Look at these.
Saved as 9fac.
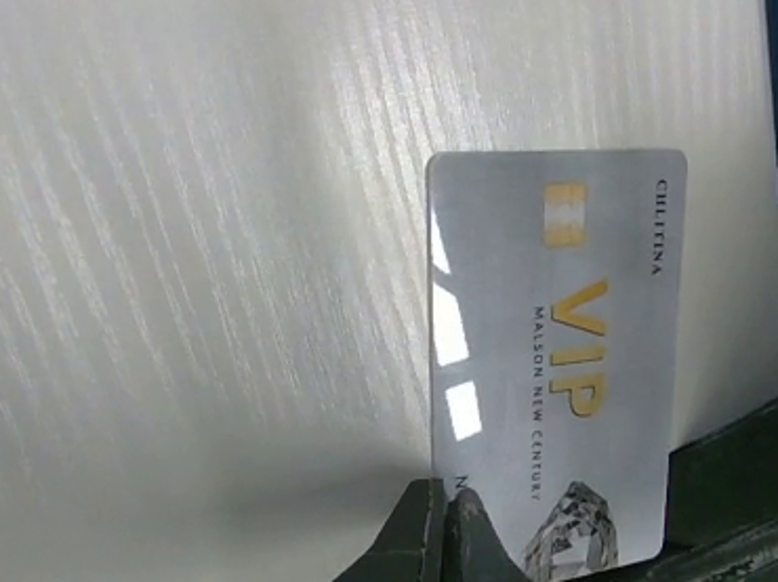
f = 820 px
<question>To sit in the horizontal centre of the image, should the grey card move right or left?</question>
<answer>left</answer>
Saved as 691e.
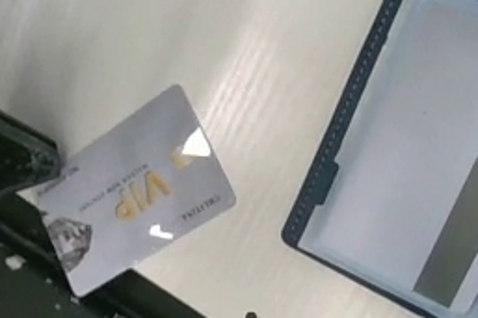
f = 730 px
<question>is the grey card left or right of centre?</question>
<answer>left</answer>
